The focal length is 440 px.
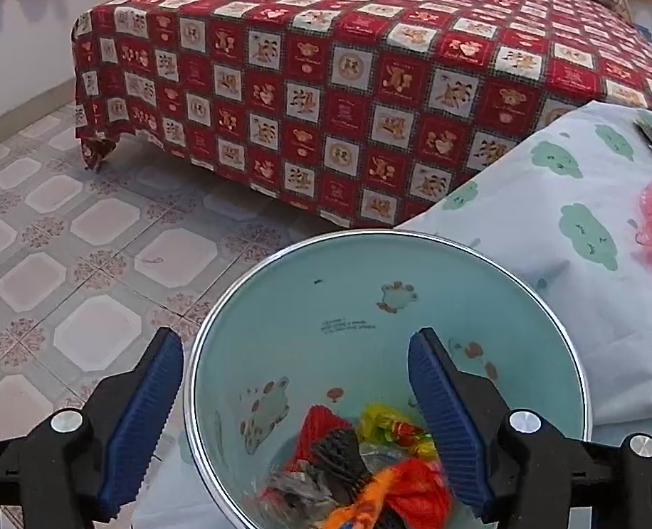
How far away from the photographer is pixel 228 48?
0.839 meters

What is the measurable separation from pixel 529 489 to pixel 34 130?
2153 millimetres

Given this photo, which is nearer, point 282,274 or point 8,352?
point 282,274

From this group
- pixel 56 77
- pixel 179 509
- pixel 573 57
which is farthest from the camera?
pixel 56 77

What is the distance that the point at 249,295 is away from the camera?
261 mm

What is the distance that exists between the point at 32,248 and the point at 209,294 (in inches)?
23.53

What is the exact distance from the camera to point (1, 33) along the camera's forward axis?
4.284 feet

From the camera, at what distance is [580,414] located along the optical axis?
7.82 inches

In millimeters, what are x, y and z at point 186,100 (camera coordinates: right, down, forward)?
(-344, -404, 994)

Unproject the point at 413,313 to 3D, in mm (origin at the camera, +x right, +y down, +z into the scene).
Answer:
(67, 38, 331)

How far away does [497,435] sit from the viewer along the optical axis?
3.03 inches

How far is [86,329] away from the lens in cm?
92.4

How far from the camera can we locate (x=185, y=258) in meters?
1.106

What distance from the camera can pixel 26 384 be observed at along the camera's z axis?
2.608 feet

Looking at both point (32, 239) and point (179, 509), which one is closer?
point (179, 509)

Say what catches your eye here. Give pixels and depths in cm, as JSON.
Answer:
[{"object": "mint-green basin", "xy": [529, 328], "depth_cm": 26.2}, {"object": "yellow-green wrapper", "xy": [387, 421], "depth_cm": 37.6}, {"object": "grey crumpled scrap", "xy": [295, 492], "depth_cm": 33.1}, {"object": "red-and-orange wrapper", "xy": [401, 492], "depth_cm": 32.7}]

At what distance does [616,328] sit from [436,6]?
2.650ft

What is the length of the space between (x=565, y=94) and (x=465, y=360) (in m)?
0.508
